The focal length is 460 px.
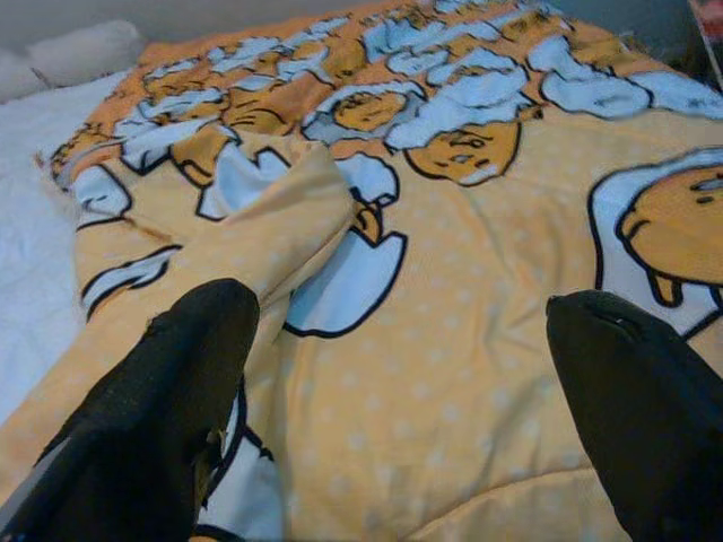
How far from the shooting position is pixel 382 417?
11.17 inches

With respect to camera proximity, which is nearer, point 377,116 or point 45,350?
point 45,350

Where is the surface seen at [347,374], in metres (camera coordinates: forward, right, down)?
(0.307, -0.013, 0.068)

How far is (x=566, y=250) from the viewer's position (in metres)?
0.344

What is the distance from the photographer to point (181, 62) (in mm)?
1045

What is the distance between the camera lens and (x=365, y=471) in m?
0.268

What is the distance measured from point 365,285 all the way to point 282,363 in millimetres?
90

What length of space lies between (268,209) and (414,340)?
6.91 inches

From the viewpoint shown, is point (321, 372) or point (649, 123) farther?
point (649, 123)

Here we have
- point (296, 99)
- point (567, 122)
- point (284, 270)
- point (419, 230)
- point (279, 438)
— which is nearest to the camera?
point (279, 438)

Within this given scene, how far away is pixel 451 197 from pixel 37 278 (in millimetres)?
444

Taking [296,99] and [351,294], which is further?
[296,99]

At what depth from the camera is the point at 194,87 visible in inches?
34.69

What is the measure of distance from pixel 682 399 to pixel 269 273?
11.72 inches

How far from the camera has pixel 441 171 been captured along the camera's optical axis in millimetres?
461

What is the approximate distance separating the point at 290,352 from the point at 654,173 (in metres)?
0.333

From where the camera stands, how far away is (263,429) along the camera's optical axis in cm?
27.4

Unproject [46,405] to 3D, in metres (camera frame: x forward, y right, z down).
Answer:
(0.302, -0.211, 0.088)

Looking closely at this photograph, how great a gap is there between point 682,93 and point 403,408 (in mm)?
476

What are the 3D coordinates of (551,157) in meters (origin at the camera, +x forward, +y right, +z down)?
(0.437, 0.176, -0.109)

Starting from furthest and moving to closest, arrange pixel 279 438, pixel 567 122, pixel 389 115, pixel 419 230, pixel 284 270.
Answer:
pixel 389 115
pixel 567 122
pixel 419 230
pixel 284 270
pixel 279 438

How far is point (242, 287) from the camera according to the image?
3.91 inches

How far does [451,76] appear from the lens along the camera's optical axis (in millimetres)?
659
